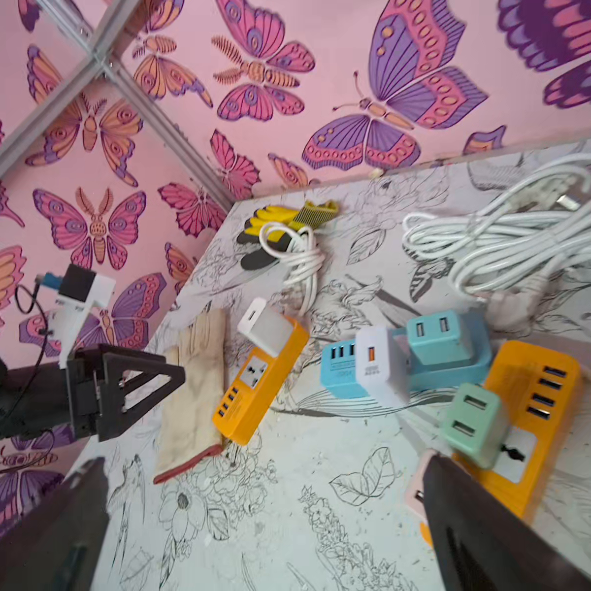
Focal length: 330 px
Q1. How far ahead of the fingertips is the orange power strip at x=249, y=397, measured along the gripper's pointing direction?
A1. about 249 millimetres

Q2. What distance separates the white plug at x=380, y=355 from the camera?
A2. about 276 millimetres

Q3. Does the end effector need a leftward or rightward shift to align with the orange power strip at x=249, y=397?
A3. left

Q4. How far does the white plug at x=380, y=355 sit to either side of the jaws?
A4. right by 93 millimetres

